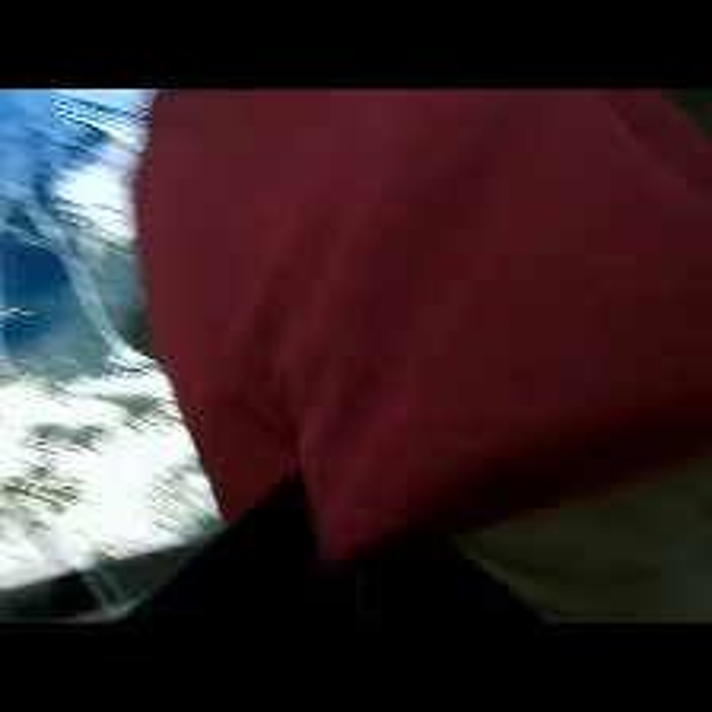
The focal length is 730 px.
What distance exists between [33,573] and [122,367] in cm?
17.9

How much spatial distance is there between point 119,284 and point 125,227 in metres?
0.04

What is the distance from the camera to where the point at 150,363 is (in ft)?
1.50

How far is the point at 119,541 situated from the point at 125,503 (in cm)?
3.2

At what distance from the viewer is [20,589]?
1.755ft

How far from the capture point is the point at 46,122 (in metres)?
0.42

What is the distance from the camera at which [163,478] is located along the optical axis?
485 mm

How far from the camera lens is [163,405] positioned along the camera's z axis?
465mm

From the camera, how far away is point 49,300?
0.46 meters

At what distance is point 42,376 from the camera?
0.47 meters

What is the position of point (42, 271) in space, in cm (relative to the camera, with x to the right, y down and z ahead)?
(-16.5, -7.6, 45.1)

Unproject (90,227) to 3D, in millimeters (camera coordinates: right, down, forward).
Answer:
(-132, -101, 438)

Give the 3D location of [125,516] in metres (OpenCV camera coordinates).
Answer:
(-0.126, 0.084, 0.501)

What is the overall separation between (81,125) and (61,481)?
231mm

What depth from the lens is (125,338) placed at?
457 millimetres

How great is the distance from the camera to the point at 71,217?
438 millimetres

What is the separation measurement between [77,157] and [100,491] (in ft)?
0.71

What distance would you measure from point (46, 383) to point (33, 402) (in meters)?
0.02
